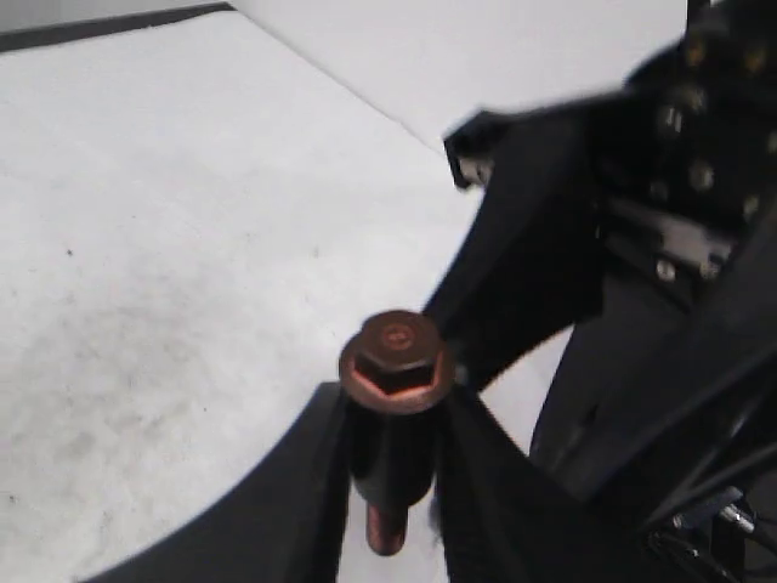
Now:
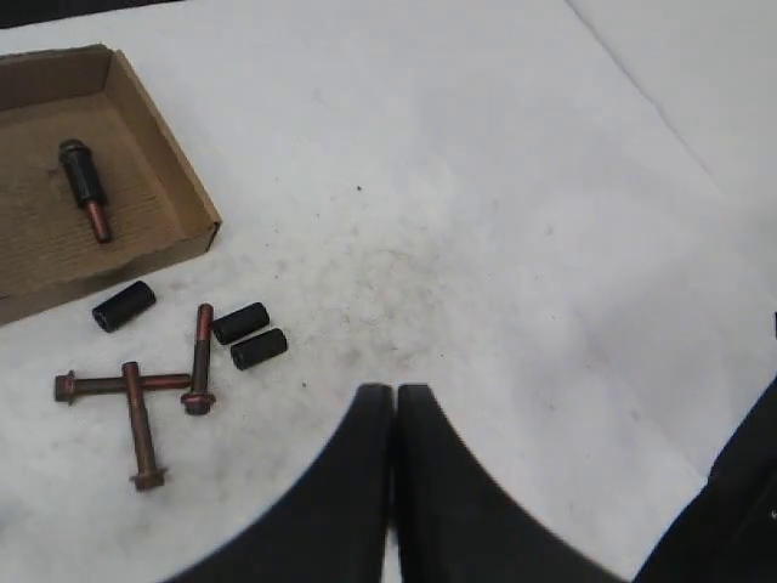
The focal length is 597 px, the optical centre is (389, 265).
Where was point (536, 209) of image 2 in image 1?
[296, 234]
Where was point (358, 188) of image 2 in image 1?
[69, 253]
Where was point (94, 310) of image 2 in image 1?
out of view
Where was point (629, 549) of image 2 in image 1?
hidden
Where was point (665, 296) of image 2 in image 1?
hidden
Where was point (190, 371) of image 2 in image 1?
out of view
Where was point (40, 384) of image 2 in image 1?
out of view
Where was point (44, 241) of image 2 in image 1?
out of view
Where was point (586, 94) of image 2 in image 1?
[331, 122]
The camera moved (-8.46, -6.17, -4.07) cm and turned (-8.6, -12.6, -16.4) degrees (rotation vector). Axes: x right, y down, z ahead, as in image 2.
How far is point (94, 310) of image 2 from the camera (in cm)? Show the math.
Match in image 1: out of view, so can't triangulate
Depth by eye ≈ 35.9 cm
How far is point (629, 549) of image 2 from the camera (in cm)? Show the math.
Match in image 1: hidden, so can't triangulate
Depth by eye ≈ 45.0 cm
